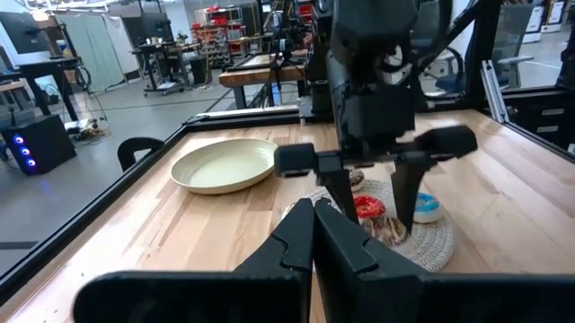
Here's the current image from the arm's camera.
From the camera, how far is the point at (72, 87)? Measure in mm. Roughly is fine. About 4305 millimetres.
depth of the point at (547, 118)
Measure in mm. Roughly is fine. About 734 millimetres.
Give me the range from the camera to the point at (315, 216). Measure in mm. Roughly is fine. About 88 millimetres.
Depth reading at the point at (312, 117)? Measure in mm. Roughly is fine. About 751 millimetres.
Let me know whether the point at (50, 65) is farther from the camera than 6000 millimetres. No.
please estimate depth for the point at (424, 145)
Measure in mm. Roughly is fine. About 281 millimetres.
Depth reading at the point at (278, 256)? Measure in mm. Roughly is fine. About 63 millimetres.
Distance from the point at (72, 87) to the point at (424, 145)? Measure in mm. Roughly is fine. About 5376 millimetres.
